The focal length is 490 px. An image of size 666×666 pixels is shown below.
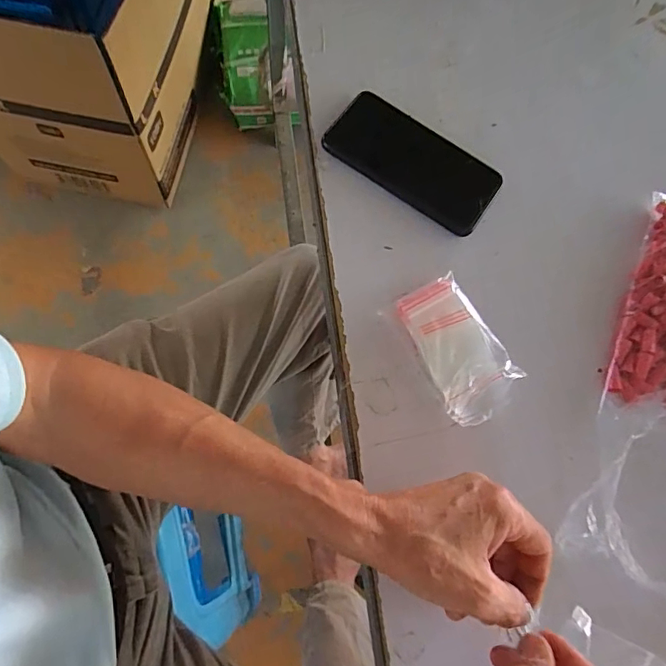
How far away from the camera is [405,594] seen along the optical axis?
13.73 inches

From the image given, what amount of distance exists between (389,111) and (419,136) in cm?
4.0

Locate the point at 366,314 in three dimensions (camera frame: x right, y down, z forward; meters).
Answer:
(0.028, -0.015, 0.405)

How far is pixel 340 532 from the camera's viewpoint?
0.288 metres

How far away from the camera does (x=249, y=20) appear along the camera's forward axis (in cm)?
131.8

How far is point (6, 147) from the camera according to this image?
3.682 feet

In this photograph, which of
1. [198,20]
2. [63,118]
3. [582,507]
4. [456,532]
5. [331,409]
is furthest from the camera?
[198,20]

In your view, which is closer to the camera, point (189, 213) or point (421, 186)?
point (421, 186)

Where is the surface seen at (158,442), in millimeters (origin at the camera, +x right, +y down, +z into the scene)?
(-107, 67, 303)

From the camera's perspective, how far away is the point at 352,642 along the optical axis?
67.3 cm

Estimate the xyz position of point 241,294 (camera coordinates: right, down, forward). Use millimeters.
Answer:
(-107, -46, 579)

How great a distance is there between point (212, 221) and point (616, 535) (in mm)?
1124

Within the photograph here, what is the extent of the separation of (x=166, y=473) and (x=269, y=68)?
3.722ft

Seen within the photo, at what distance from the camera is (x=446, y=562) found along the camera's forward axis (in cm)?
28.1

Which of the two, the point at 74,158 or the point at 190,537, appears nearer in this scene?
the point at 190,537

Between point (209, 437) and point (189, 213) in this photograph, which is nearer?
point (209, 437)

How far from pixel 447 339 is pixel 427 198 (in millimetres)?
135

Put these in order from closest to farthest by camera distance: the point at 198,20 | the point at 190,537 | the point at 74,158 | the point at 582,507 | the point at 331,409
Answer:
the point at 582,507 < the point at 190,537 < the point at 331,409 < the point at 74,158 < the point at 198,20

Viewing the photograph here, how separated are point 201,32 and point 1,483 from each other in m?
1.299

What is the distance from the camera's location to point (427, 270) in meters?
0.423

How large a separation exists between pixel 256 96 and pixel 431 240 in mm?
1049

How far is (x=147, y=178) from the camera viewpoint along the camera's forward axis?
1.157 metres

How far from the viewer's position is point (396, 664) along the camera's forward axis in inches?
13.24
